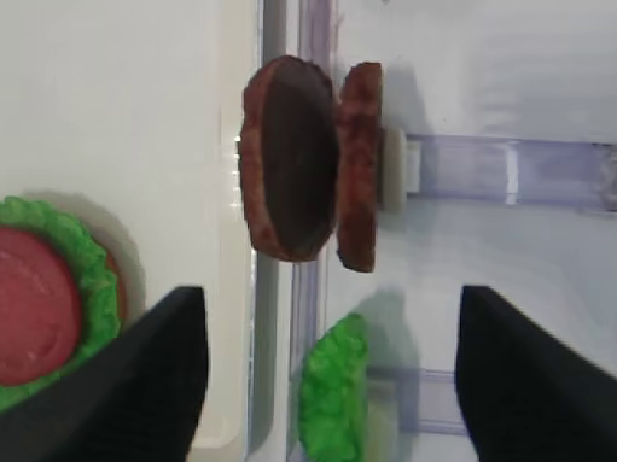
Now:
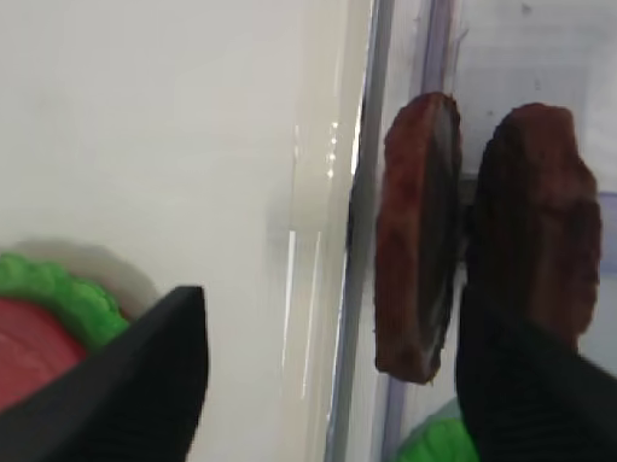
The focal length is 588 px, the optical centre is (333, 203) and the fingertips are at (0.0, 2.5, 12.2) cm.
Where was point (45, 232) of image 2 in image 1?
[40, 184]
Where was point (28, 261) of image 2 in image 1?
[25, 200]
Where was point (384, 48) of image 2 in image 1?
[278, 34]
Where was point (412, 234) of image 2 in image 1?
[256, 145]
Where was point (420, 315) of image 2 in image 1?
[270, 203]
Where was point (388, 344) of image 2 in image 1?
[253, 224]
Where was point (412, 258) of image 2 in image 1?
[258, 162]
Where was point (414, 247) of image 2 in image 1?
[259, 155]
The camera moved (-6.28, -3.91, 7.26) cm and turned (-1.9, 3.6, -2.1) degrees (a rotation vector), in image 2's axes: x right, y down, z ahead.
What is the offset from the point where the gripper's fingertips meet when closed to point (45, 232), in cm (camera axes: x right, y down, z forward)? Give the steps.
Same point in image 1: (40, 184)
Lens distortion: small
With the camera's turn undone = (40, 184) rotated by (1.9, -3.6, 2.1) degrees = (-7, 152)
Parallax in y = 152 - 232 = -80 px
Pixels from centre = 152 - 203 = -51 px
Depth = (focal length × move down - pixels from centre × move ahead) / parallax = (588 × (-3.91) - (-51) × 7.26) / (-80) = (-2299.08 - (-370.26)) / (-80) = -1928.82 / (-80) = 24.1 cm
Right of the camera = (x - centre x) × depth / focal length = (45 - 333) × 24.1 / 588 = -11.8 cm
Down from the camera = (y - centre y) × depth / focal length = (232 - 203) × 24.1 / 588 = 1.2 cm
Offset = (right, down, depth) - fingertips = (-11.8, 1.2, 24.1) - (0.0, 2.5, 12.2) = (-11.8, -1.3, 11.9) cm
Between the fingers? no
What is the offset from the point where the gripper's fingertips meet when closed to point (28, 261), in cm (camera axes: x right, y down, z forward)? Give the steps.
Same point in image 1: (25, 200)
Lens distortion: small
With the camera's turn undone = (25, 200) rotated by (1.9, -3.6, 2.1) degrees = (-23, 168)
Parallax in y = 168 - 261 = -93 px
Pixels from centre = 168 - 203 = -35 px
Depth = (focal length × move down - pixels from centre × move ahead) / parallax = (588 × (-3.91) - (-35) × 7.26) / (-93) = (-2299.08 - (-254.1)) / (-93) = -2044.98 / (-93) = 22.0 cm
Right of the camera = (x - centre x) × depth / focal length = (28 - 333) × 22.0 / 588 = -11.4 cm
Down from the camera = (y - centre y) × depth / focal length = (261 - 203) × 22.0 / 588 = 2.2 cm
Offset = (right, down, depth) - fingertips = (-11.4, 2.2, 22.0) - (0.0, 2.5, 12.2) = (-11.4, -0.3, 9.8) cm
Between the fingers? no
